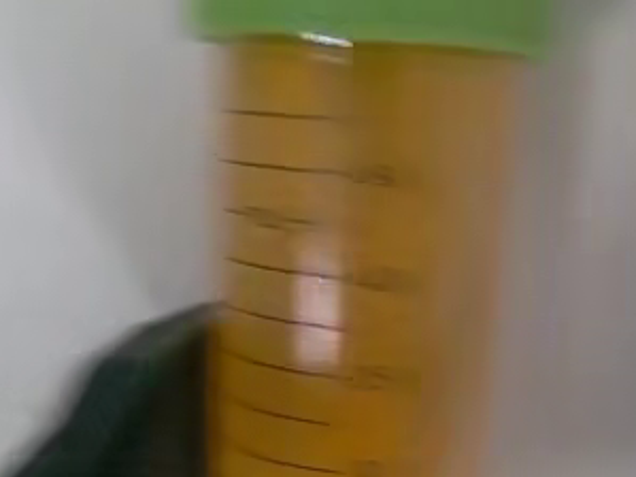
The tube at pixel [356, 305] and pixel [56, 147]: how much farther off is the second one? 2.7 centimeters
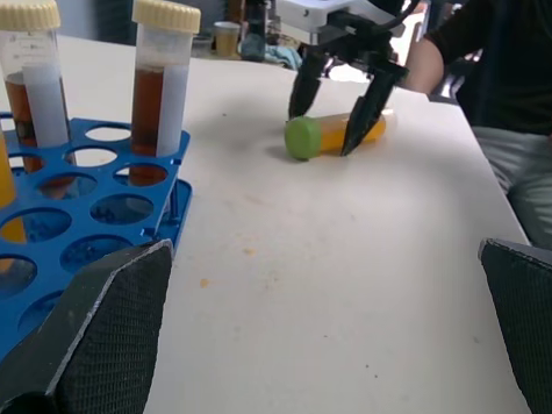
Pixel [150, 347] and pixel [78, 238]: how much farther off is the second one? 10.3 centimeters
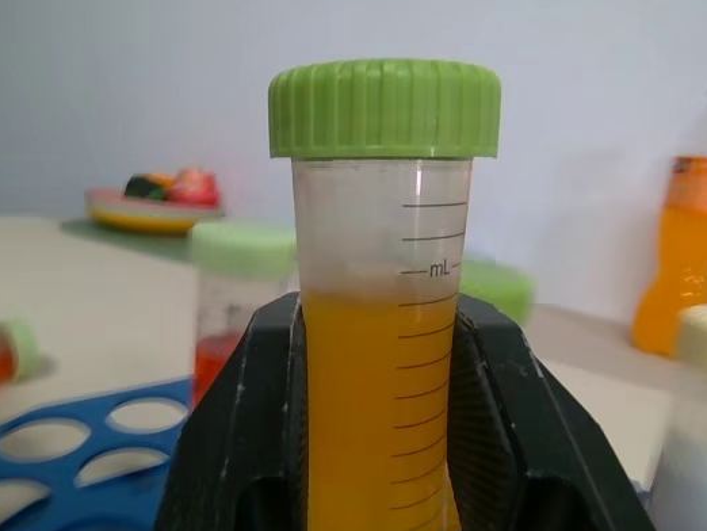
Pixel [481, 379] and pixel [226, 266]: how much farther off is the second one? 8.8 centimeters
